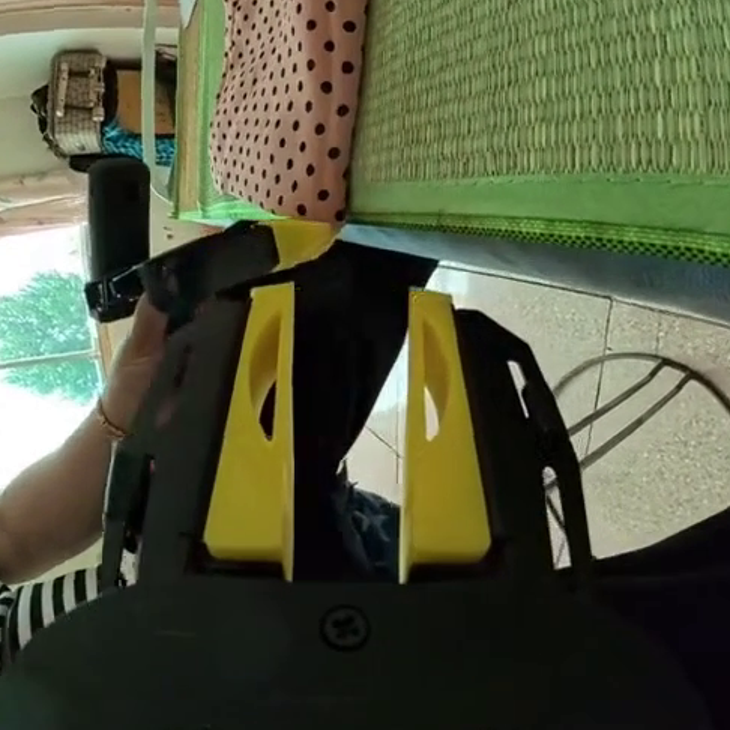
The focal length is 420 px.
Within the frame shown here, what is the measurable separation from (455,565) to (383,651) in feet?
0.071

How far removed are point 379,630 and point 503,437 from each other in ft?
0.144

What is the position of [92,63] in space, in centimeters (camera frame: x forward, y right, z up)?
(165.6, -154.6, 164.0)

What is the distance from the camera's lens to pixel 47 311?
2746mm

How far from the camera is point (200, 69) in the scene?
0.605 meters

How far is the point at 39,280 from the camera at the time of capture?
2616 millimetres

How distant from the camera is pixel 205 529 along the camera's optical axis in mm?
65

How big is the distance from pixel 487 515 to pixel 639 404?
0.857 meters

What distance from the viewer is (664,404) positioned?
2.278ft

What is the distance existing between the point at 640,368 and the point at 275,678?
34.47 inches

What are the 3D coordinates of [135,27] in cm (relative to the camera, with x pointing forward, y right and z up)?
(152.5, -120.1, 171.3)

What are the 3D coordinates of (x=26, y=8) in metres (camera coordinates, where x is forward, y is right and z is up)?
(1.121, -1.656, 1.653)

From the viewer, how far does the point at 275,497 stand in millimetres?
70

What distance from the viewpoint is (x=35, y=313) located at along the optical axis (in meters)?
2.702

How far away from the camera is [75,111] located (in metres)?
1.720

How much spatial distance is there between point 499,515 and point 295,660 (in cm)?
4.0

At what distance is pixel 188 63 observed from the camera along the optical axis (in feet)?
2.336
